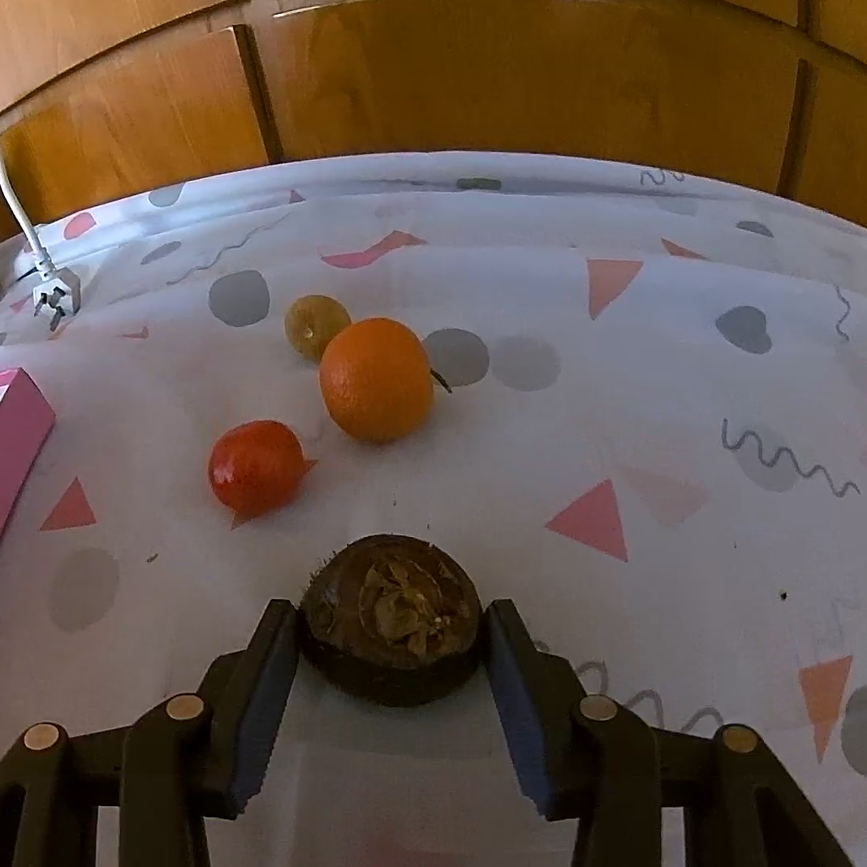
Taking x to grow rightward, would the offset dx = x_centre - x_object for the red fruit at (256, 466) be negative or positive? positive
Viewing this image upside down (turned, not mirrored), which side of the dark brown fruit at (393, 631) is the red fruit at (256, 466) on, right or left? right
Reading the picture upward from its lower edge, which comes last, the orange fruit at (377, 379) or the dark brown fruit at (393, 631)? the orange fruit
